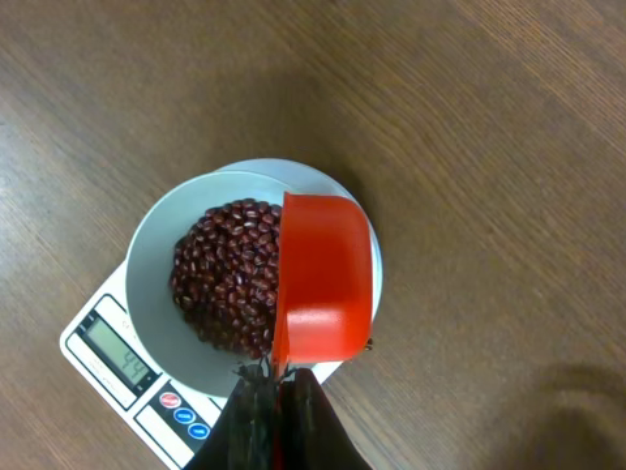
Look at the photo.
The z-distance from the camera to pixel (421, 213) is 0.300 m.
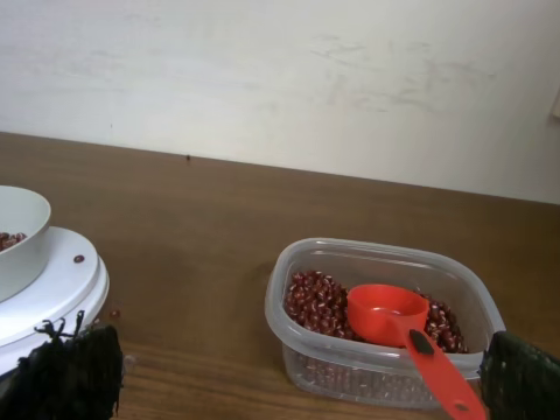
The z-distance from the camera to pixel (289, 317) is 0.238 m.
